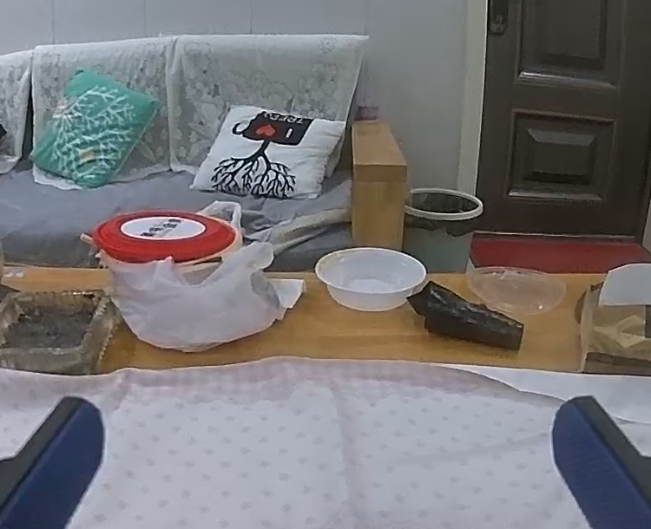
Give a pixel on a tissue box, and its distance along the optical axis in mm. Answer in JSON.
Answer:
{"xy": [649, 331], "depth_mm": 486}

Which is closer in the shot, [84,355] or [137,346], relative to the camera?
[84,355]

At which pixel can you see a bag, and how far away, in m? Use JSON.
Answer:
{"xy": [180, 279], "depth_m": 0.535}

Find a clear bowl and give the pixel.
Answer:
[510, 288]

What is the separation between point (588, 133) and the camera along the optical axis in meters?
2.042

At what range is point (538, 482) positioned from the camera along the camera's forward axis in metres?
0.388

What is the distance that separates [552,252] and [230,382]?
1.874 m

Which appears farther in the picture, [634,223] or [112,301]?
[634,223]

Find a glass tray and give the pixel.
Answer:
(42, 331)

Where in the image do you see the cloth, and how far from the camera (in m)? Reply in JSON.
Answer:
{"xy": [315, 466], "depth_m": 0.415}

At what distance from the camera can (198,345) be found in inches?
21.60

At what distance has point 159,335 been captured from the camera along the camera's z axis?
54.4cm

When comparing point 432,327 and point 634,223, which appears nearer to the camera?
point 432,327

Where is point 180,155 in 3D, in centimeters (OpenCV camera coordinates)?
(-49.8, -37.2, 175.7)

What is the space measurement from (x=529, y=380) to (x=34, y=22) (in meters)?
2.079

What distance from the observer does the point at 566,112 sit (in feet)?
6.597

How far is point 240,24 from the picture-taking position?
5.619ft

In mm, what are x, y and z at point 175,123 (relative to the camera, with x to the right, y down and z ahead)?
(-512, -478, 1720)

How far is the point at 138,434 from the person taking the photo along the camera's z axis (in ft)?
1.450

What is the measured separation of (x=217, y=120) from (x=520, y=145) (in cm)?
123.1

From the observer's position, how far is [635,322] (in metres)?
0.498

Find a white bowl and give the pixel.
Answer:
(371, 279)

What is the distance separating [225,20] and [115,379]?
1.555m
